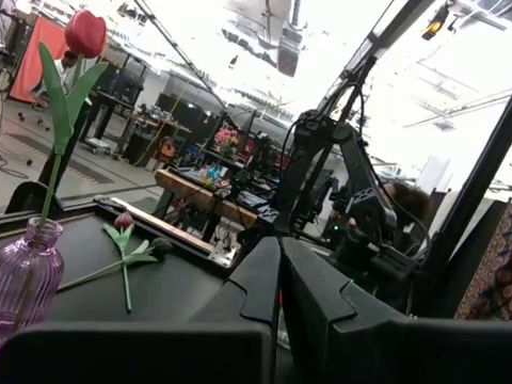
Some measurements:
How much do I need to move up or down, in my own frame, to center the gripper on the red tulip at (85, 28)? 9.3 centimeters up in the tool frame.
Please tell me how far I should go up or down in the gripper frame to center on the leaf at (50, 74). Offset is 5.3 centimeters up.
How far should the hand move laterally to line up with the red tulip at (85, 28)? Something like 16.8 centimeters left.
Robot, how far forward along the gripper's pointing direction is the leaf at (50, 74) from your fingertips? About 14.7 centimeters along the axis.
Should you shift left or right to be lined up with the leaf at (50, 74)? Hmm, left.
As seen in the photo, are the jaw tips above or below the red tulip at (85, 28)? The jaw tips appear below the red tulip at (85, 28) in the photo.
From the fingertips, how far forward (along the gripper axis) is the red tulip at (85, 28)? Approx. 26.3 centimeters.
